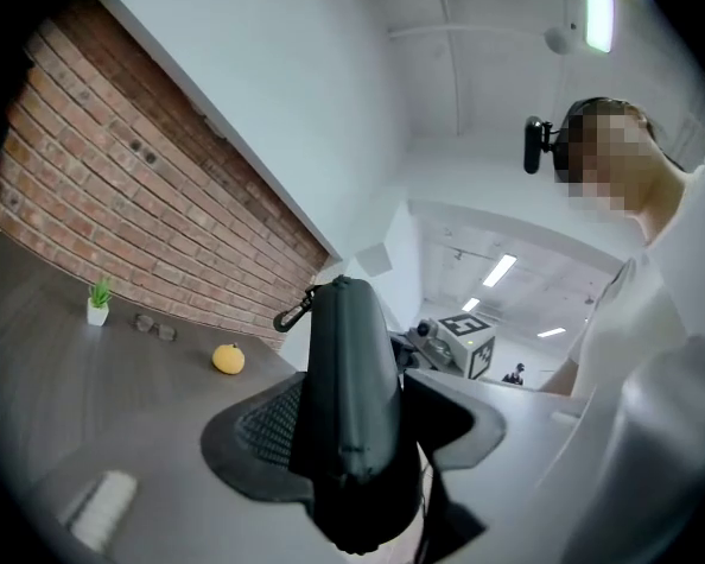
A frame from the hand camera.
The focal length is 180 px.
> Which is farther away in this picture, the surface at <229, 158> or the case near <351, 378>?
surface at <229, 158>
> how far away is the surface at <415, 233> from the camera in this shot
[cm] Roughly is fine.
275
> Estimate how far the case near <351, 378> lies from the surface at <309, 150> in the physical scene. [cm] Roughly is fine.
91
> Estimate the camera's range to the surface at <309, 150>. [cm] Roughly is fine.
70
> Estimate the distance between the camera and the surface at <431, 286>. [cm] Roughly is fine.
548
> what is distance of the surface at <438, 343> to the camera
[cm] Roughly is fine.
20
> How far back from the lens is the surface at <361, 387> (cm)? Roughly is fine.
9
